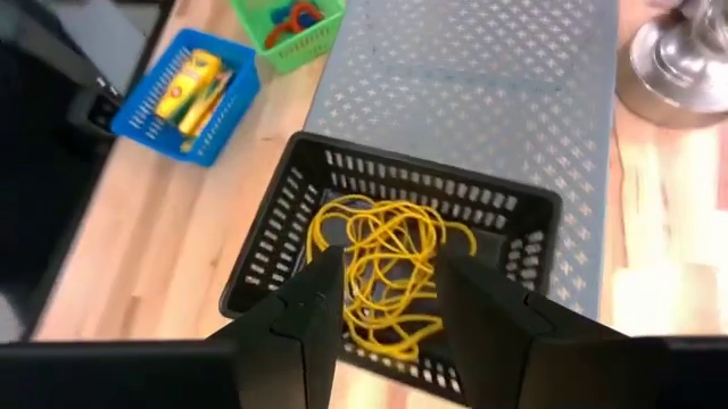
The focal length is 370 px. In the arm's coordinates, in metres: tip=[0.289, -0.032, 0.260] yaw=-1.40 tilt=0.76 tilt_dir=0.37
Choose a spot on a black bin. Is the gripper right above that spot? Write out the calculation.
Black bin: at (393, 278)
Spot straight below the gripper: (416, 310)
Gap right in the picture ≈ -0.015 m
Gap up in the picture ≈ 0.020 m
Picture right, in the arm's axes = (cos(yaw), sin(yaw)) = (cos(-1.40), sin(-1.40)) = (0.170, -0.985)
Picture up, in the arm's axes = (-sin(yaw), cos(yaw)) = (0.985, 0.170)
Move = gap right × picture right + gap up × picture up = -0.015 × (0.170, -0.985) + 0.020 × (0.985, 0.170) = (0.017, 0.018) m
Goal = tip + move = (0.289, -0.032) + (0.017, 0.018) = (0.306, -0.014) m
Distance to move = √(0.017² + 0.018²) = 0.025 m
Lined up (within 0.02 m)? 0.025 ≥ 0.02, so no
